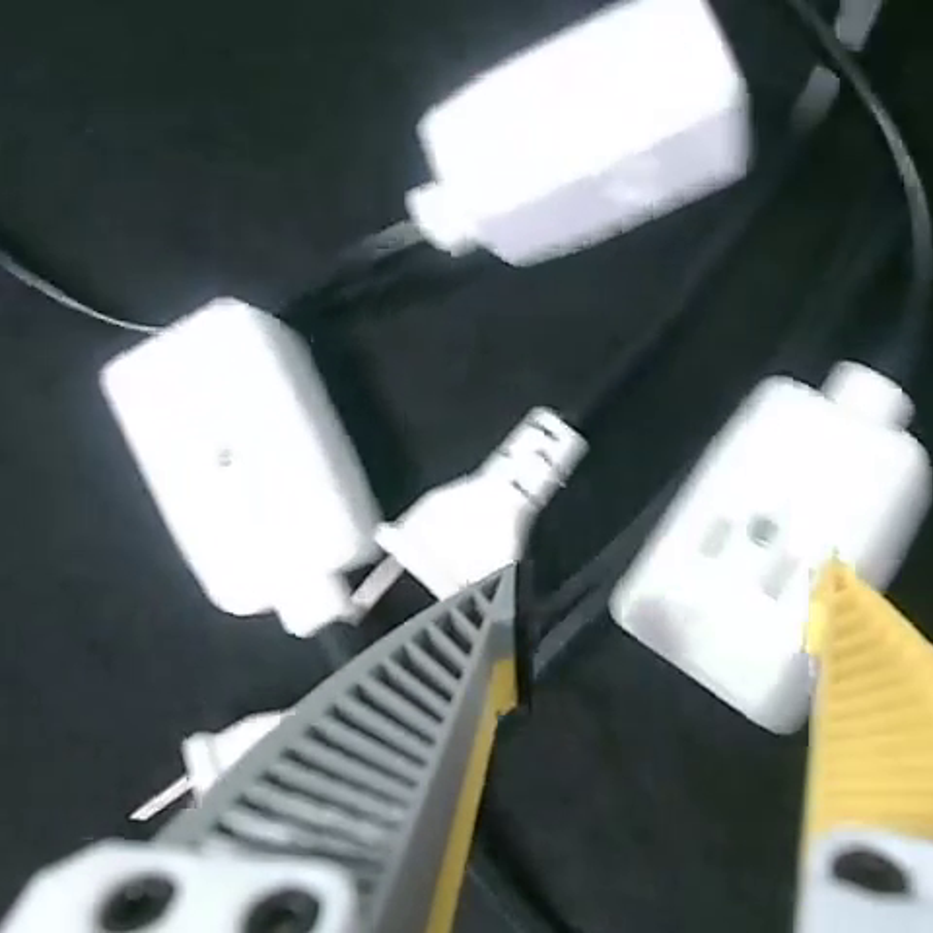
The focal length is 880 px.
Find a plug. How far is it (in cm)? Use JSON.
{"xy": [813, 475], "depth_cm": 13.7}
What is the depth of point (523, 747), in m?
0.158
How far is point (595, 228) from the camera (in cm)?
15.9
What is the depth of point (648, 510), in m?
0.158
